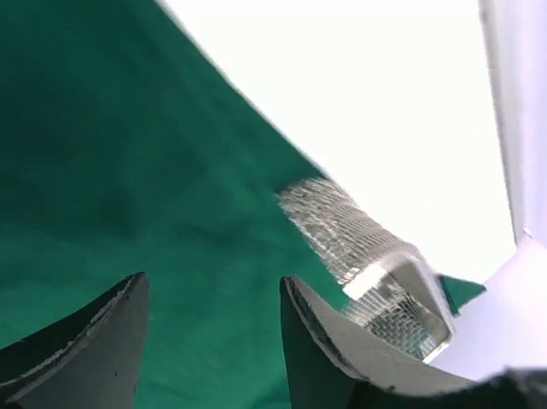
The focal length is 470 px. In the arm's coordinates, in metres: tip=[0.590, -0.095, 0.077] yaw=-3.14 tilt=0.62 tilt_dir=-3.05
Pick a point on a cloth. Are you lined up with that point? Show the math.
Cloth: pixel (51, 148)
Spot straight below the gripper: (141, 191)
Offset right in the picture ≈ -0.025 m
Offset up in the picture ≈ 0.030 m
Picture right, in the arm's axes = (cos(yaw), sin(yaw)) = (cos(-3.14), sin(-3.14)) = (-1.000, -0.002)
Picture up, in the arm's axes = (-sin(yaw), cos(yaw)) = (0.002, -1.000)
Move = offset right × picture right + offset up × picture up = -0.025 × (-1.000, -0.002) + 0.030 × (0.002, -1.000) = (0.025, -0.030) m
Target = tip + move = (0.590, -0.095) + (0.025, -0.030) = (0.615, -0.125) m
Length of the move = √(0.025² + (-0.030)²) = 0.039 m
Lined up (within 0.02 m)? 0.039 ≥ 0.02, so no
